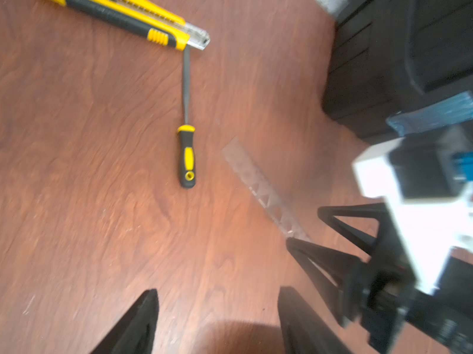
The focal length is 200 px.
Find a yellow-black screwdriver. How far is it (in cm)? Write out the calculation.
Location: (186, 170)
Edges: (184, 48), (187, 188)
Size in pixels = √((187 - 184)² + (188 - 48)²) = 140 px
Actual size ≈ 15.0 cm
Distance = focal length × actual size / size in pixels = 200 × 15.0 / 140 = 21.4 cm
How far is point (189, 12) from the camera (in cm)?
23.3
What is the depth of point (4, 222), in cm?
15.6
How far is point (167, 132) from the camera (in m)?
0.214
